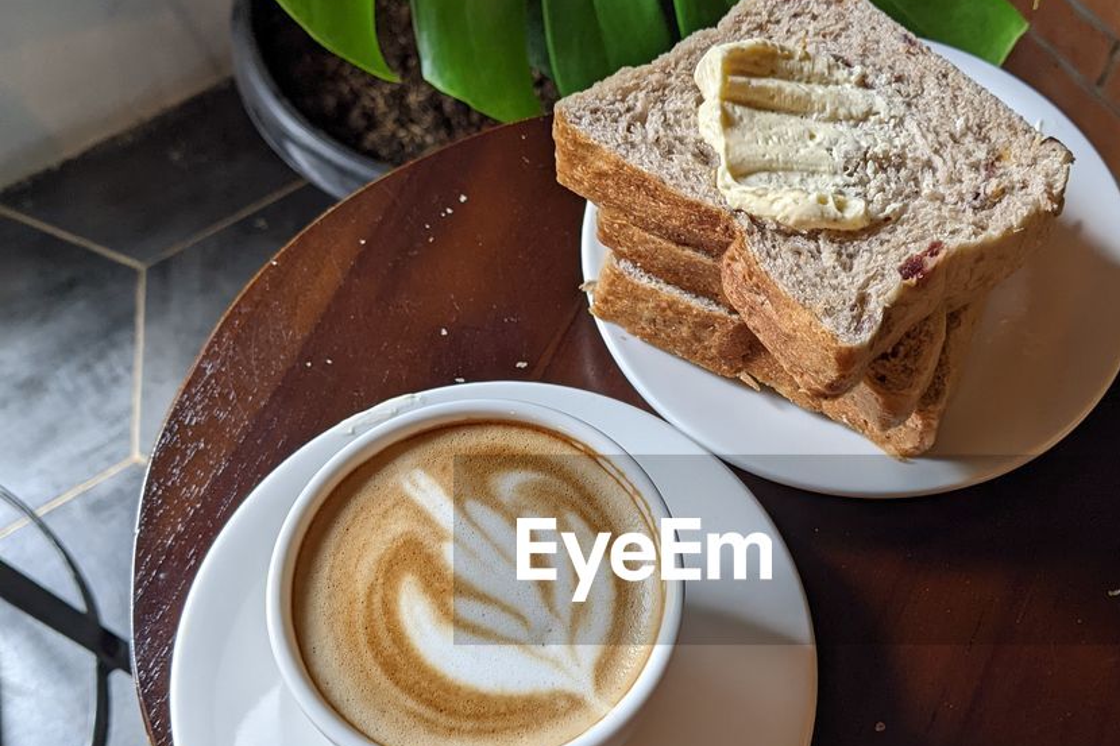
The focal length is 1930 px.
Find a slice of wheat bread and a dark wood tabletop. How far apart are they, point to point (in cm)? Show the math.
Slice of wheat bread: pixel (822, 273), depth: about 50.0 cm
Dark wood tabletop: pixel (912, 637), depth: about 50.7 cm
Gap in the image plane: about 9.8 cm
Depth gap = 50.7 - 50.0 = 0.7 cm
Distance = sqrt(gap in the image plane^2 + depth gap^2) = sqrt(9.8^2 + 0.7^2) = 9.8 cm
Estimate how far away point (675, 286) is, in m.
0.52
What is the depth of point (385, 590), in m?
0.44
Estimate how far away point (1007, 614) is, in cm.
51.3
